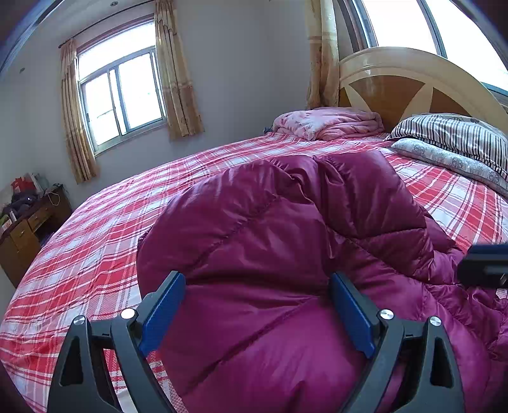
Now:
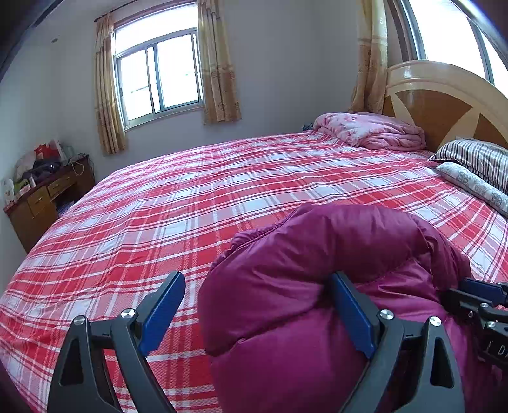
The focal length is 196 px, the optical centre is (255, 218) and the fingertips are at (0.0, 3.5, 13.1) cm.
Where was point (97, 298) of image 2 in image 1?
[87, 303]
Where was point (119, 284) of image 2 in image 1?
[104, 287]
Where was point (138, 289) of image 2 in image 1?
[121, 288]
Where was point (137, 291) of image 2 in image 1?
[120, 289]
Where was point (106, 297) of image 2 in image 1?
[95, 300]
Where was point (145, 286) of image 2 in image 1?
[126, 284]
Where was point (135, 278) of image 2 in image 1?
[117, 279]
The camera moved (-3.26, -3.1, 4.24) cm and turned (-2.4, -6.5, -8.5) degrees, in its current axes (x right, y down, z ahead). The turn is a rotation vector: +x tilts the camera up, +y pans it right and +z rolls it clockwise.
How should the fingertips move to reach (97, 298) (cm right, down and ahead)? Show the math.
In image 1: (87, 303)
Lens distortion: too large to triangulate
Depth ≈ 20.4 cm
Right of the camera ≈ -23.8 cm
Down from the camera ≈ 12.0 cm
From the fingertips = (right, down, depth) - fingertips = (-23.8, 12.0, 20.4) - (0.0, 3.5, 13.1) = (-23.8, 8.5, 7.3) cm
Would the fingertips close on that exact spot? no
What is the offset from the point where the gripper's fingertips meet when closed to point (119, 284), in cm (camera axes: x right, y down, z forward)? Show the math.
In image 1: (104, 287)
Lens distortion: too large to triangulate
Depth ≈ 23.2 cm
Right of the camera ≈ -20.8 cm
Down from the camera ≈ 10.0 cm
From the fingertips = (right, down, depth) - fingertips = (-20.8, 10.0, 23.2) - (0.0, 3.5, 13.1) = (-20.8, 6.5, 10.1) cm
Would the fingertips close on that exact spot? no
